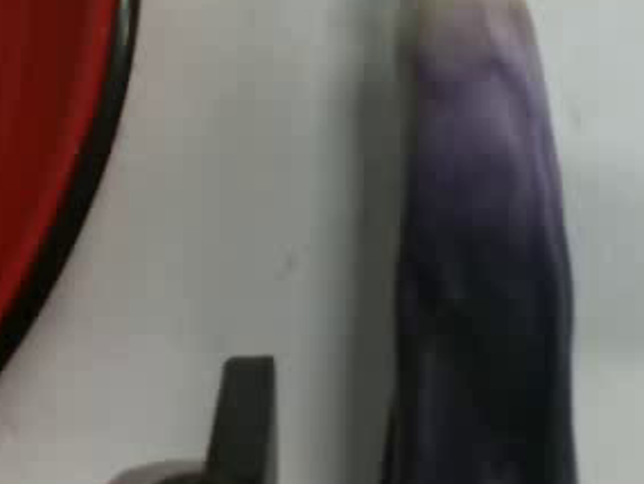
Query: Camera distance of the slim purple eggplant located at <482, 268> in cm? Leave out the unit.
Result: 20.9
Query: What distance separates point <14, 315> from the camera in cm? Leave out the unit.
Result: 21.8
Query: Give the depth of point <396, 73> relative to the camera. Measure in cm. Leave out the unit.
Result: 22.5
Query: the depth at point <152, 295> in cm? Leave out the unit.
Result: 24.3
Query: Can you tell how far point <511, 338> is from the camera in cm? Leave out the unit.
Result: 20.9
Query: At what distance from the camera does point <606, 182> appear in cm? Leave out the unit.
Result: 24.1
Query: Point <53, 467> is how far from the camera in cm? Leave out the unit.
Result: 24.1
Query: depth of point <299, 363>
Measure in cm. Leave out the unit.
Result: 24.1
